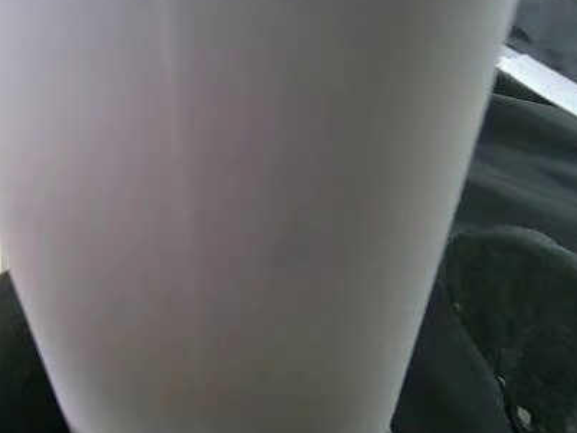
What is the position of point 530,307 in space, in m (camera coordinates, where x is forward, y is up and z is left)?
(0.080, -0.012, -0.032)

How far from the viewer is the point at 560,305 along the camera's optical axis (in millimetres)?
75

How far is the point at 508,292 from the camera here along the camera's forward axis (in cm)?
8.3

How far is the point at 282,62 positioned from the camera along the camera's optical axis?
1.71 inches

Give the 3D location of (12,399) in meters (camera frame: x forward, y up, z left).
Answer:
(0.059, -0.019, 0.029)

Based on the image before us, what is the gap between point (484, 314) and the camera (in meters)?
0.09

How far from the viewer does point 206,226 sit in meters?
0.05

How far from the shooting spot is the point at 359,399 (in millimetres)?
63

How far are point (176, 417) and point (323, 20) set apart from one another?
39 millimetres

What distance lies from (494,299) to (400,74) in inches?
1.96

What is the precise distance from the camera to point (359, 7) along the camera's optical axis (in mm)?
43

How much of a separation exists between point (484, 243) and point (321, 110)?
0.168 feet

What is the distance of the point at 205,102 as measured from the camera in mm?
44

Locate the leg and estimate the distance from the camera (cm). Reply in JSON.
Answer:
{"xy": [213, 153], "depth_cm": 4.6}
